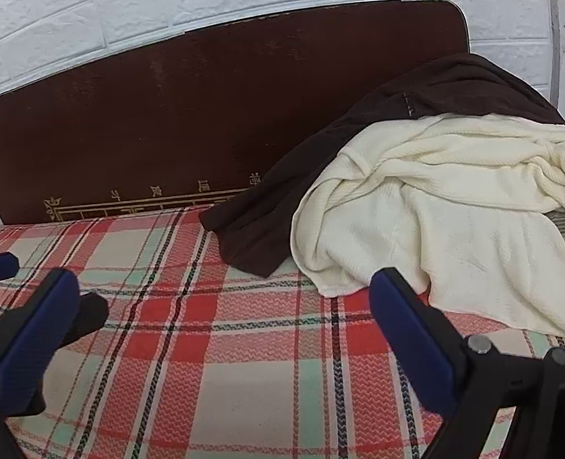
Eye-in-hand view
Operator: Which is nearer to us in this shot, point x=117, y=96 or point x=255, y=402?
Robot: point x=255, y=402
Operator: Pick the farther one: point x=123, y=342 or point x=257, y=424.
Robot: point x=123, y=342
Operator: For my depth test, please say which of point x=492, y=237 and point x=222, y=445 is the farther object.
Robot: point x=492, y=237
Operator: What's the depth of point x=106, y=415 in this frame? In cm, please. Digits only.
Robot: 22.6
